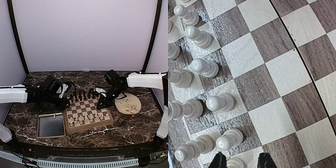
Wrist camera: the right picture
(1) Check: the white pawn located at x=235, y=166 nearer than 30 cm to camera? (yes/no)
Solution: yes
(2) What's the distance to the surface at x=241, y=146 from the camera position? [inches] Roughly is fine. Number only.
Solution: 6
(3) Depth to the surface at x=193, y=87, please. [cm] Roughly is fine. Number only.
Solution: 17
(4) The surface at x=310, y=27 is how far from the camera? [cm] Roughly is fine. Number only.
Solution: 15
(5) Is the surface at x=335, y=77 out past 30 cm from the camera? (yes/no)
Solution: no
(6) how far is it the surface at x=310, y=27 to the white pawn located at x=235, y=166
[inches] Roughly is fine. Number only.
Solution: 5
